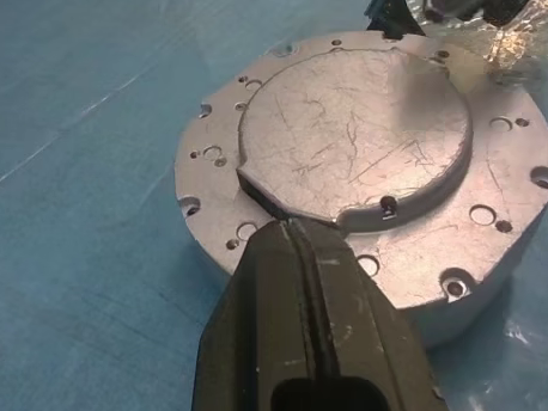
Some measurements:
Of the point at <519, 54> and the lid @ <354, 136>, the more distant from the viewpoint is the point at <519, 54>.
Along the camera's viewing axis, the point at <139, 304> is 15.3 cm out.
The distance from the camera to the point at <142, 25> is 31.4 cm.
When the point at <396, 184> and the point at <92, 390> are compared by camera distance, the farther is the point at <92, 390>.
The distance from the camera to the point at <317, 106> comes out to 12.9 cm.
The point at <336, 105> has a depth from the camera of 12.8 cm.
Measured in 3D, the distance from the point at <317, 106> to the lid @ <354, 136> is 1.5 cm.
